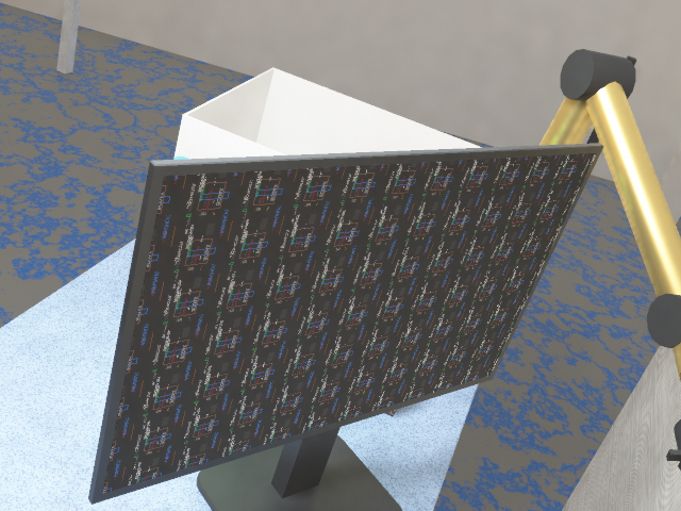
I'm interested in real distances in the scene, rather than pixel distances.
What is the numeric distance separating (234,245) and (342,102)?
1.035 m

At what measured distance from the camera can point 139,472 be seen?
0.753 meters

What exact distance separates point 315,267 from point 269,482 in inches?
14.03

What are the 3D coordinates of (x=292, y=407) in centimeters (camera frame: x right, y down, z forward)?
(-5.1, 15.9, 84.5)

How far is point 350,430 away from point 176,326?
498mm

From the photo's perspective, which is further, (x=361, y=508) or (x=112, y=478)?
(x=361, y=508)

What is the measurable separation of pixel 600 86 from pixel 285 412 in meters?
0.544

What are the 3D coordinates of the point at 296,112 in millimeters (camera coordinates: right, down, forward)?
(-92, -299, 1687)

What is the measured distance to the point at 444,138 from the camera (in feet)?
5.297

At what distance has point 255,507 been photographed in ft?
3.070

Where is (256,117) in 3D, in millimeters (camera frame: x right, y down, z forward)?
(-174, -287, 1681)

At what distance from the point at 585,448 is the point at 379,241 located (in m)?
1.975

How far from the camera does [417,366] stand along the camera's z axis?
957 mm

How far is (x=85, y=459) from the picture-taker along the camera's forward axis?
0.936m

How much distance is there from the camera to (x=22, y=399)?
3.239 feet

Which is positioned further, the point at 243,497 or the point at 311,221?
the point at 243,497

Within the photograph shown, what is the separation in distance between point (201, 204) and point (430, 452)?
634 mm

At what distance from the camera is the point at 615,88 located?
3.248ft

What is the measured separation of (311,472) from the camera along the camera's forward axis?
965 mm

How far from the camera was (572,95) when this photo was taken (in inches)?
39.68
